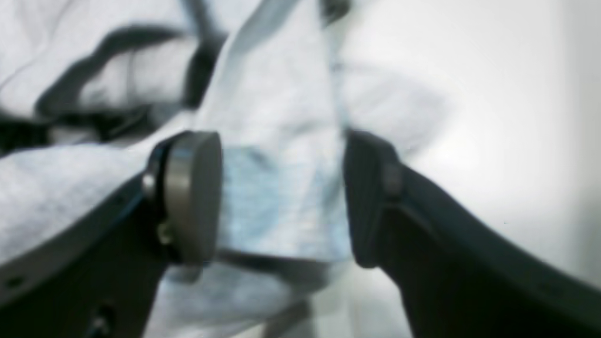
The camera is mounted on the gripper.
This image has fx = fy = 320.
In terms of distance to the camera, between the spot at x=363, y=66 and the spot at x=127, y=258 the larger belongs to the spot at x=363, y=66.
The spot at x=427, y=237 lies at roughly seventy millimetres from the camera.
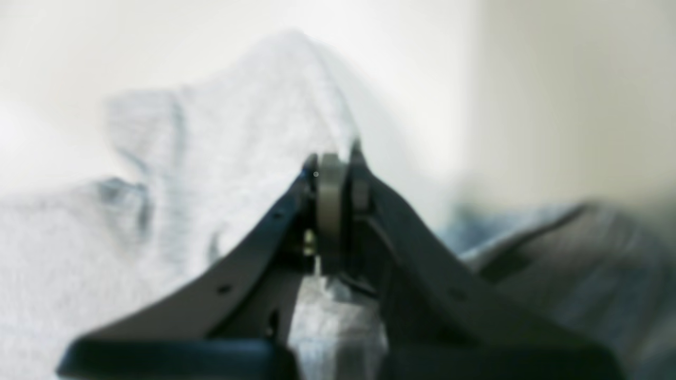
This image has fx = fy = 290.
The spot at x=462, y=32 lies at roughly one hundred fifty-one millimetres from the camera.
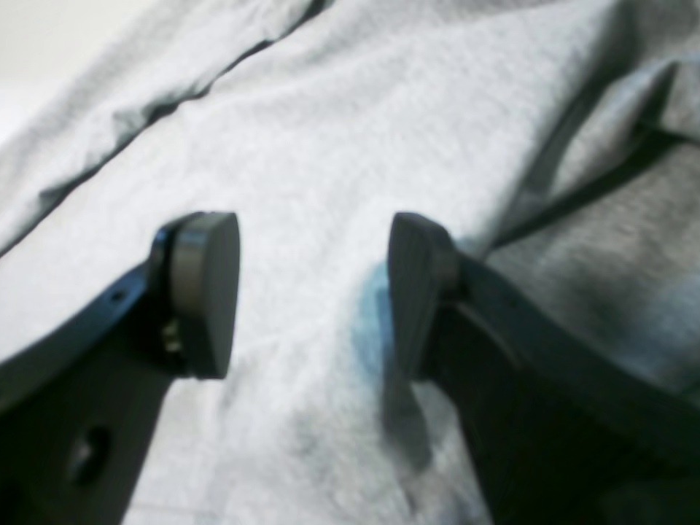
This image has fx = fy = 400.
The spot at x=616, y=157 lies at roughly one hundred fifty millimetres from the camera.
